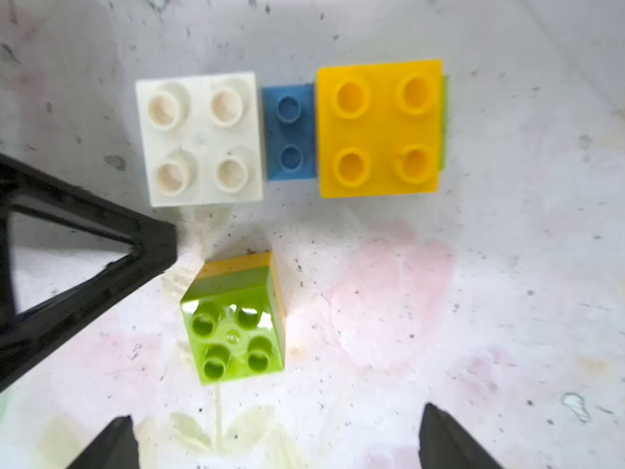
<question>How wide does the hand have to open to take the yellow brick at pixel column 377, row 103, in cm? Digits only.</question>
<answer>3.1</answer>
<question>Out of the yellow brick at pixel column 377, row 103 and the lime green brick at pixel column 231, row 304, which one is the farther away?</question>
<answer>lime green brick</answer>
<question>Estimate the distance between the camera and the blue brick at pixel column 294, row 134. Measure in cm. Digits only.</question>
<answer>11.5</answer>
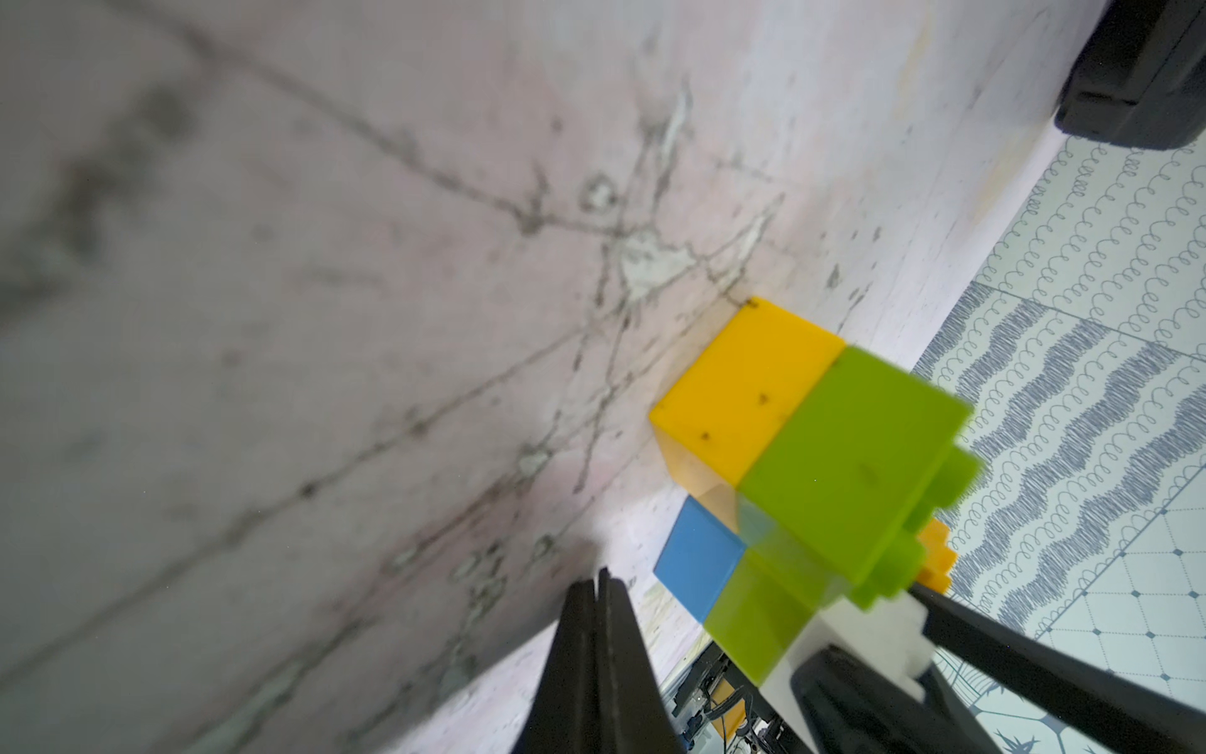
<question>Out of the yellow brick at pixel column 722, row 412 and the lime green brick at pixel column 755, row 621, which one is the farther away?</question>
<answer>lime green brick</answer>
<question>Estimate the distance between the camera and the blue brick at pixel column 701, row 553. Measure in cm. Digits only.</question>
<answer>11.8</answer>
